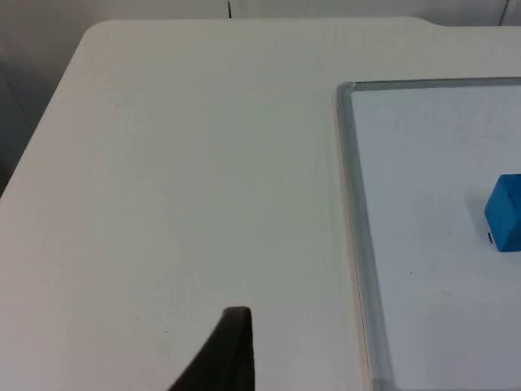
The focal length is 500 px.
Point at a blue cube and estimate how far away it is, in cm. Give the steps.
Position in the image: (505, 212)
Opposite edges: (502, 174), (502, 252)
Size in pixels = 252 - 174 = 78 px
Real size ≈ 6.9 cm
Distance = focal length * real size / size in pixels = 500 * 6.9 / 78 = 44.2 cm
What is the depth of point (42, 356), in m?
0.40
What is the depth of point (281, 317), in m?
0.42
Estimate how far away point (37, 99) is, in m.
0.85
